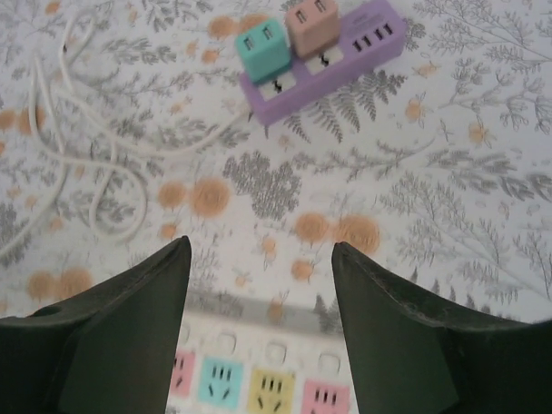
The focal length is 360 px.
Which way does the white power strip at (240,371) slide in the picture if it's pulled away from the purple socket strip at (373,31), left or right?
Left.
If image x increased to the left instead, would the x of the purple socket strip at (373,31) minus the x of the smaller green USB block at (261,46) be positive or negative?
Negative.
